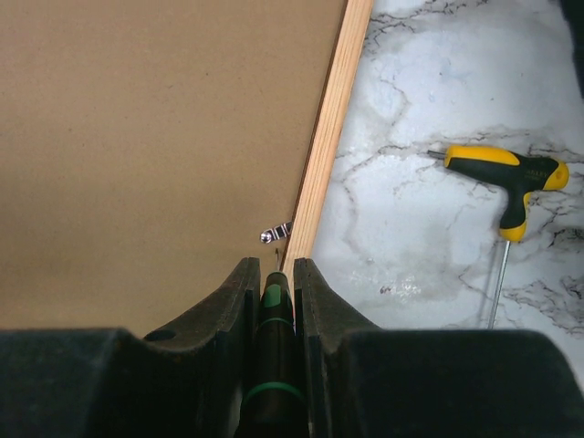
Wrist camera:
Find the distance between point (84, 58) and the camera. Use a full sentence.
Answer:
Relative to the camera, point (84, 58) sits at a depth of 20.2 cm.
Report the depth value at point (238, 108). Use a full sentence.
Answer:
The depth of point (238, 108) is 20.8 cm.
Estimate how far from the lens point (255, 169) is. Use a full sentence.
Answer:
The picture puts point (255, 169) at a depth of 21.2 cm.
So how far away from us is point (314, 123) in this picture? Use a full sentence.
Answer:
Point (314, 123) appears at a camera distance of 21.1 cm.
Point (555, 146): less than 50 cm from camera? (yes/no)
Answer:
yes
